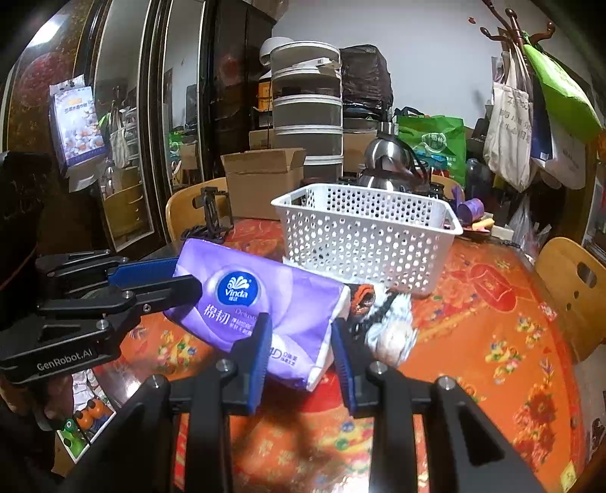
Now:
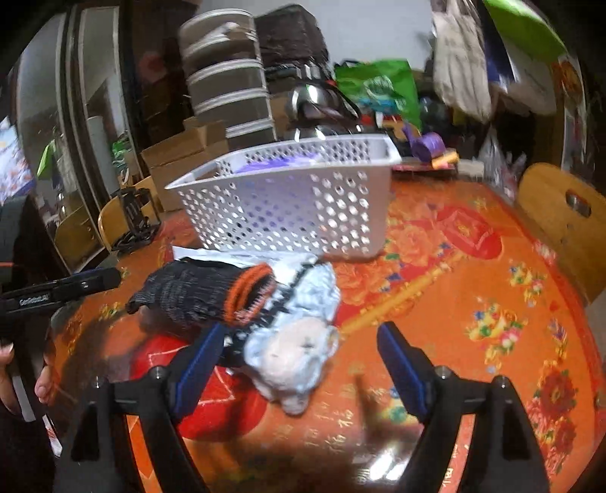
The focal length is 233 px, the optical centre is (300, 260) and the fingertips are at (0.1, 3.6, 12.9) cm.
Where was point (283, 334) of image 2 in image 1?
[395, 328]
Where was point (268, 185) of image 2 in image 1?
[356, 225]
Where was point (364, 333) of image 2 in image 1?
[419, 345]
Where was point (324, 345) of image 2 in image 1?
[413, 340]
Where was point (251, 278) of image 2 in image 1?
[362, 293]
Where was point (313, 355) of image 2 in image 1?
[408, 344]
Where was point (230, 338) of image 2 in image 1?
[351, 328]
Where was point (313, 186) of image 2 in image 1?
[392, 234]
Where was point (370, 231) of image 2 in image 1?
[430, 277]
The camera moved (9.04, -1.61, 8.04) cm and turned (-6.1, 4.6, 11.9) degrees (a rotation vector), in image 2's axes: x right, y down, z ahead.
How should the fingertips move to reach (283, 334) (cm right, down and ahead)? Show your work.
Match in image 1: (395, 328)
Lens distortion: too large to triangulate
Estimated depth ≈ 12.6 cm
Right of the camera = (x - centre x) * depth / focal length = (283 - 300) * 12.6 / 233 = -0.9 cm
Down from the camera = (y - centre y) * depth / focal length = (334 - 260) * 12.6 / 233 = 4.0 cm
Offset = (right, down, depth) - fingertips = (-0.9, 4.0, 12.6) - (0.1, 3.6, 12.9) = (-1.0, 0.4, -0.3) cm
Between the fingers? yes
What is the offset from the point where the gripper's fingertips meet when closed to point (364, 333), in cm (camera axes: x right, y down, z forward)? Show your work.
Match in image 1: (419, 345)
Lens distortion: too large to triangulate
Estimated depth ≈ 19.7 cm
Right of the camera ≈ 5.8 cm
Down from the camera ≈ 6.6 cm
Offset = (right, down, depth) - fingertips = (5.8, 6.6, 19.7) - (0.1, 3.6, 12.9) = (5.7, 3.0, 6.8) cm
Between the fingers? no
